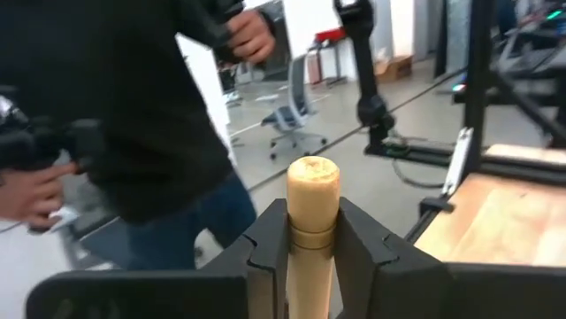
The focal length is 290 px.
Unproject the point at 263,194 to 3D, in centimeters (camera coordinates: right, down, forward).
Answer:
(-14.6, 29.1, 253.9)

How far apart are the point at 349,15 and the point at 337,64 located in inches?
229.91

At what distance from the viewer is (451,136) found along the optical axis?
287.4 cm

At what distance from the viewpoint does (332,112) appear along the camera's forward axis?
453.7 cm

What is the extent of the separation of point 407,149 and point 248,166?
2.507m

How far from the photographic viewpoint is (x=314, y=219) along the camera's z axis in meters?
0.086

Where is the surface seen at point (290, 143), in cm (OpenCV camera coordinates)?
(12.4, -22.9, 358.1)

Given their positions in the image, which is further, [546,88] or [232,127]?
[232,127]

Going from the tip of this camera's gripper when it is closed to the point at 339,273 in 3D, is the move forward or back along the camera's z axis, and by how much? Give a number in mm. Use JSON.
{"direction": "back", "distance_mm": 19}

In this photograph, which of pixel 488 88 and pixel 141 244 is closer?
pixel 488 88

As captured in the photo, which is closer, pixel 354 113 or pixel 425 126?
pixel 425 126

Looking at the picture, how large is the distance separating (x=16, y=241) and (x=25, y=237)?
2.70 inches

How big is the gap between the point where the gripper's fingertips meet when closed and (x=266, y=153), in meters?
3.340

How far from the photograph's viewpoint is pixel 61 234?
1248 mm

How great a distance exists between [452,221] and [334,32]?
6.130 meters

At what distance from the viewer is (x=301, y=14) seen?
598.3 centimetres

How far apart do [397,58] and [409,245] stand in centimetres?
634.0

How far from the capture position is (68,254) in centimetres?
125.4

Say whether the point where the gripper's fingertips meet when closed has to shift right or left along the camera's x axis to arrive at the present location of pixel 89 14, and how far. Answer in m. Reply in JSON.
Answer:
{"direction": "left", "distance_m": 0.340}

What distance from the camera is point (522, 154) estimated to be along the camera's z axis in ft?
2.194

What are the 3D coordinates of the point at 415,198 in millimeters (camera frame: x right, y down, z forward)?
(963, 267, 2041)

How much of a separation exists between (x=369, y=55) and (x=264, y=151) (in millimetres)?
2839

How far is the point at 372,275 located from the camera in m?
0.066

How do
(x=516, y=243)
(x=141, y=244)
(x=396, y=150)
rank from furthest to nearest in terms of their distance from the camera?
1. (x=396, y=150)
2. (x=141, y=244)
3. (x=516, y=243)

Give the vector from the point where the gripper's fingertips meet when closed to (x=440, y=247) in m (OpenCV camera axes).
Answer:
(0.261, 0.127, 0.372)

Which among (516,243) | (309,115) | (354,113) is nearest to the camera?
(516,243)

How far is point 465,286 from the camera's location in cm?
3.8
